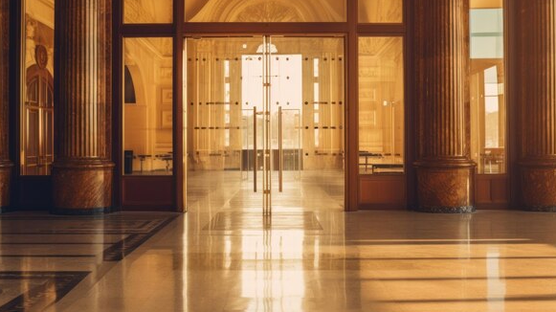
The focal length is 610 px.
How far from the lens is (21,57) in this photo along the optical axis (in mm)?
10115

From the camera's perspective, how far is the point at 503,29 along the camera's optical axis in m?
10.4

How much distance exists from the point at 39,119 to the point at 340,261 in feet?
22.1

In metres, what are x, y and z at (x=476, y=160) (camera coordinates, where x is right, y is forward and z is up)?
(3.33, 10.24, -0.07)

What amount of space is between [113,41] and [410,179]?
544cm

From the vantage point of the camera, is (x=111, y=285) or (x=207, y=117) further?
(x=207, y=117)

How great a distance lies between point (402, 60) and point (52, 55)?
587 cm

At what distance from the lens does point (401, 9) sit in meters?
10.3

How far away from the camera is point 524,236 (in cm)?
716

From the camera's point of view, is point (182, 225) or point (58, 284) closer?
point (58, 284)

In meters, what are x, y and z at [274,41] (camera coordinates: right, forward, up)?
(-0.09, 14.51, 2.73)

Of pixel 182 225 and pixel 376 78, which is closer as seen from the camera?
pixel 182 225

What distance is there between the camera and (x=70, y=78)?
9.38m

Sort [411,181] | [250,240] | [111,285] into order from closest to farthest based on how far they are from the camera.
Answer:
[111,285] → [250,240] → [411,181]

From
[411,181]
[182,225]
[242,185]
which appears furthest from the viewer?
[242,185]

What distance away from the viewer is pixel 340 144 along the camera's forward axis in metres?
11.4

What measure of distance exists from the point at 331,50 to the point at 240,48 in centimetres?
188

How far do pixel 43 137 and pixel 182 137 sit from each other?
240cm

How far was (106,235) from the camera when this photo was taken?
7260 millimetres

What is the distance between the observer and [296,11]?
10.1 meters

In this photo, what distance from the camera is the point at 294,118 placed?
11.8 m

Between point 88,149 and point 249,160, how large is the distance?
459 centimetres

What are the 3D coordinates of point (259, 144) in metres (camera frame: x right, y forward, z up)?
(-0.34, 11.42, 0.23)
